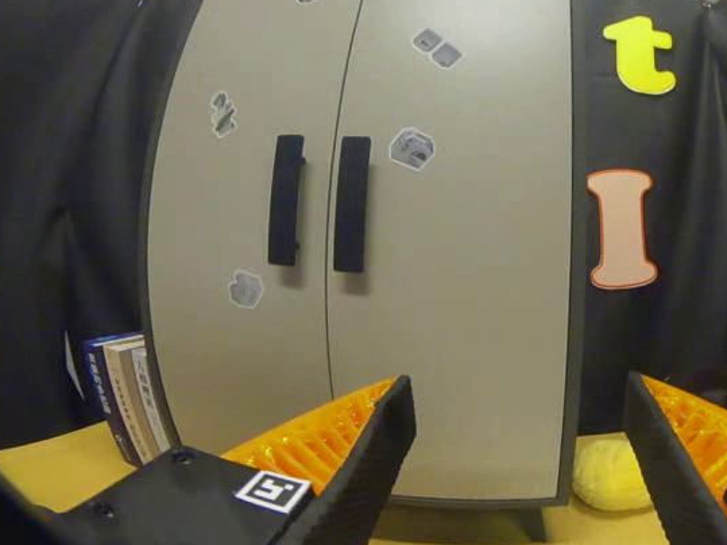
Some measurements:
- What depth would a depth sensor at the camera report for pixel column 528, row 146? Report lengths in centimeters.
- 39.8 centimeters
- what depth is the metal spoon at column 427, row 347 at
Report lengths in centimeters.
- This image doesn't seem to have a metal spoon in it.
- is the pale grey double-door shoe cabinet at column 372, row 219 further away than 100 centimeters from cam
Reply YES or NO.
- NO
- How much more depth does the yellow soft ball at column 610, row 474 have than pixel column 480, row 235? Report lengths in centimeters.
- 20.3 centimeters
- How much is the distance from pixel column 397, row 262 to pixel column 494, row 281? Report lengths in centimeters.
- 10.1 centimeters
